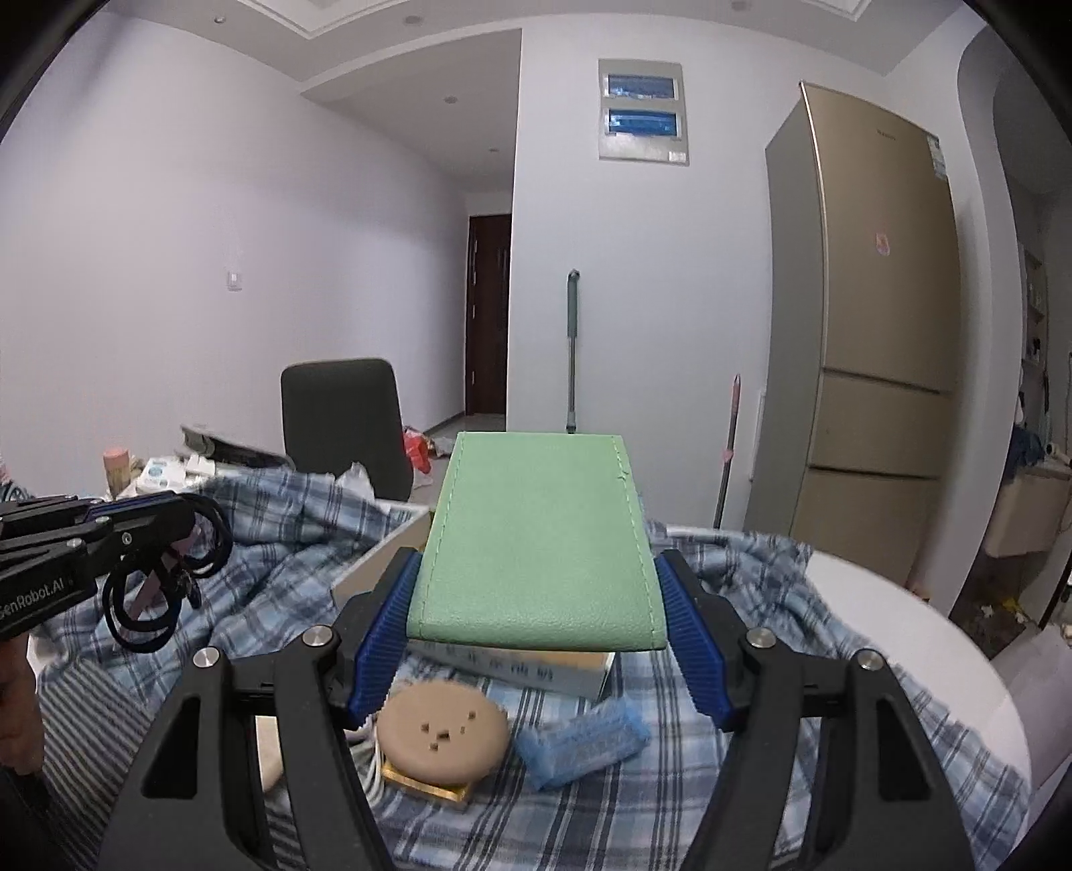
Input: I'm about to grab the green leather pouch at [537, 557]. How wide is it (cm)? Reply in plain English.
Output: In reality, the green leather pouch at [537, 557] is 6.8 cm wide.
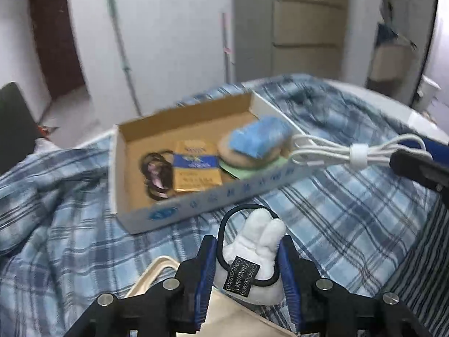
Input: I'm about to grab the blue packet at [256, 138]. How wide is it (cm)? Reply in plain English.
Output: In reality, the blue packet at [256, 138] is 4.2 cm wide.
